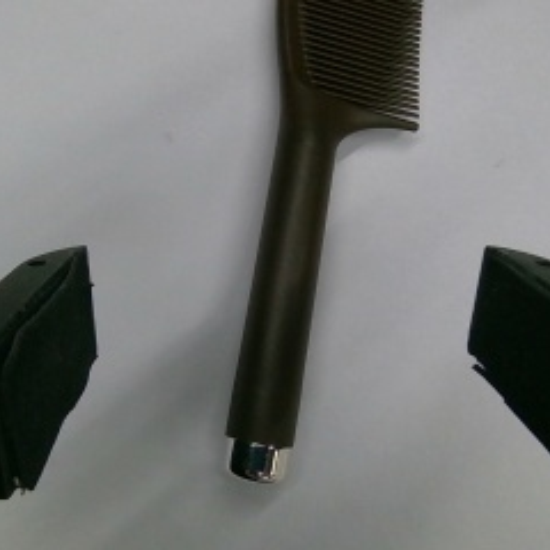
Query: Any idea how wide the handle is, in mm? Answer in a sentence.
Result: It measures about 18 mm.
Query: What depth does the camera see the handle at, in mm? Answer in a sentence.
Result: Its depth is about 132 mm.
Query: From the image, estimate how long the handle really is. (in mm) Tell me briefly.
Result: Probably 93 mm.
